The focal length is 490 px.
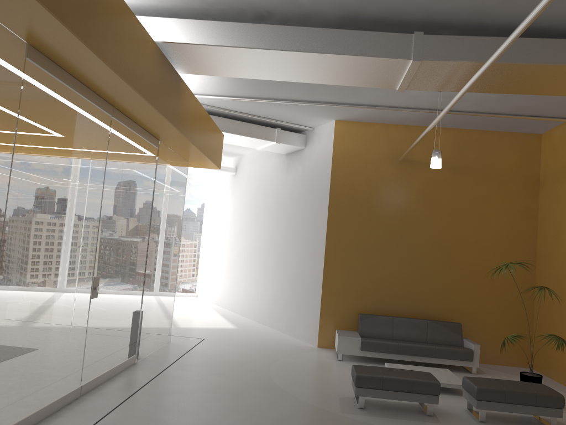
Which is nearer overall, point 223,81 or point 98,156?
point 98,156

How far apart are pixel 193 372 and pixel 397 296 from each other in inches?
173

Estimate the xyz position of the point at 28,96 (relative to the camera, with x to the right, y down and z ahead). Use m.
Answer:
(-2.10, -0.96, 4.05)

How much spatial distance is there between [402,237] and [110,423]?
647cm

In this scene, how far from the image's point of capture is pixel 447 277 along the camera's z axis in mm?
9462

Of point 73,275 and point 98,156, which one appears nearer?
point 73,275

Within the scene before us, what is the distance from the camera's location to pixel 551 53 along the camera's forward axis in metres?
5.33

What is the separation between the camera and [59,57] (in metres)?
4.25

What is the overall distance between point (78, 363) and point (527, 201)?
8.32 metres

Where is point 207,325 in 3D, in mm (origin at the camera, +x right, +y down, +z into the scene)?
(-1702, 2537, 11055)

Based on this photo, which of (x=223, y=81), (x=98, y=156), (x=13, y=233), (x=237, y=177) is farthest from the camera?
(x=237, y=177)

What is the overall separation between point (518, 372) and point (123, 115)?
7.86m

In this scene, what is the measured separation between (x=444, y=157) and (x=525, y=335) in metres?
3.70

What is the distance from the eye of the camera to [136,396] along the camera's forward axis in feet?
18.4

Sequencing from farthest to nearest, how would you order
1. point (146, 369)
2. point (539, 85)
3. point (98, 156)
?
point (146, 369) > point (539, 85) > point (98, 156)

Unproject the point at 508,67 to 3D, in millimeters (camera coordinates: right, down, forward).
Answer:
(2516, -1614, 5475)

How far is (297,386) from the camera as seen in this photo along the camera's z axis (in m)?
6.60

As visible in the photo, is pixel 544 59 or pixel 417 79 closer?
pixel 544 59

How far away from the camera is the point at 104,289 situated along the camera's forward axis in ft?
19.2

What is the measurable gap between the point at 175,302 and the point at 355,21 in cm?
1095

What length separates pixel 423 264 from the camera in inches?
374

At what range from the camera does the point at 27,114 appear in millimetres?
4055

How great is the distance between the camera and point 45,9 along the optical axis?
3.35m
